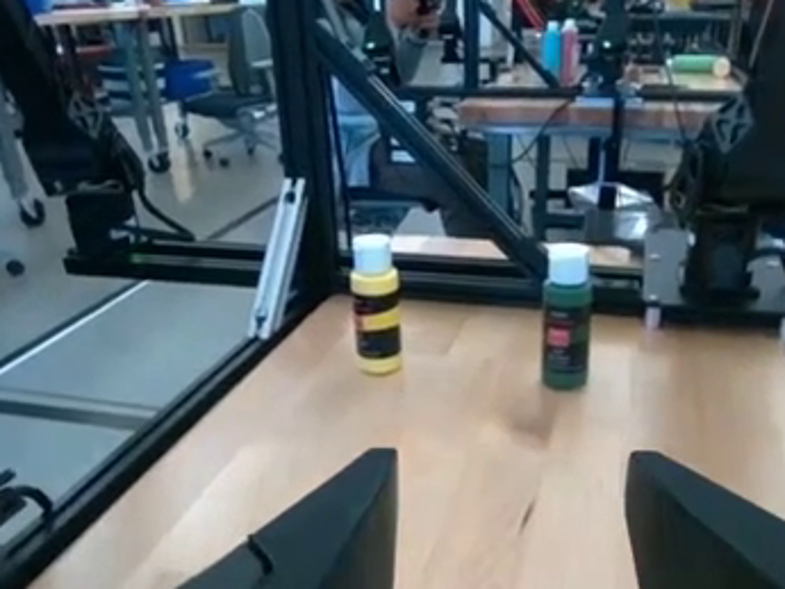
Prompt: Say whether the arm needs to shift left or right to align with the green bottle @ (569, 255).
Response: Right.

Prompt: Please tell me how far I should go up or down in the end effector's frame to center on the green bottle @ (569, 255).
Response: Down 2.2 inches.

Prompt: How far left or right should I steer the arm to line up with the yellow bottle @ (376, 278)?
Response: Left 2.5 inches.

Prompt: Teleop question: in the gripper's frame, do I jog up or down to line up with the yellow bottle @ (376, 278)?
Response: Down.

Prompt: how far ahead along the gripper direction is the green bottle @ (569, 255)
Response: 15.4 inches.

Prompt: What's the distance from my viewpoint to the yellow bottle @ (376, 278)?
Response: 20.6 inches.

